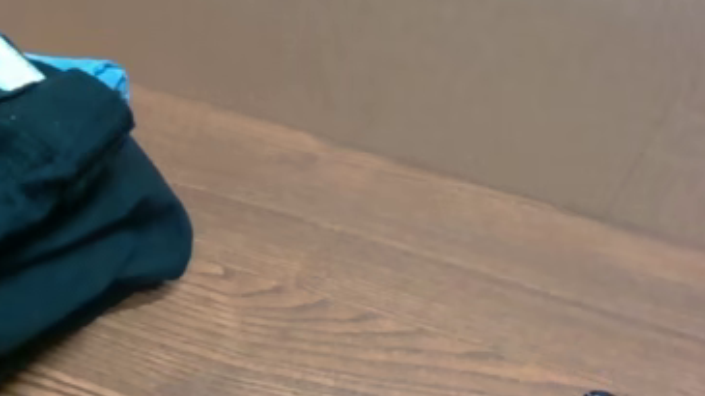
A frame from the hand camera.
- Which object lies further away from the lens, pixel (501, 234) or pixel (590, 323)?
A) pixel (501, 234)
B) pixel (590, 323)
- A
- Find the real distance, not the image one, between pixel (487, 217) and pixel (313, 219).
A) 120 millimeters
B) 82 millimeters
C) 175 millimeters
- C
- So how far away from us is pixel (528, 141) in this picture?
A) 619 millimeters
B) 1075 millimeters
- A
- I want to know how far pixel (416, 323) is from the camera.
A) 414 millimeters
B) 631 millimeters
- A
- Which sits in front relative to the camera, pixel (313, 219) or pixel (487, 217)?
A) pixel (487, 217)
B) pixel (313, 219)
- B
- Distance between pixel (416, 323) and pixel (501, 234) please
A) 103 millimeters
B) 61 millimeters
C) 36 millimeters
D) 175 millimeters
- D
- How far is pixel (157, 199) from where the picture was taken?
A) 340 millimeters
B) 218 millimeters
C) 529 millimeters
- A
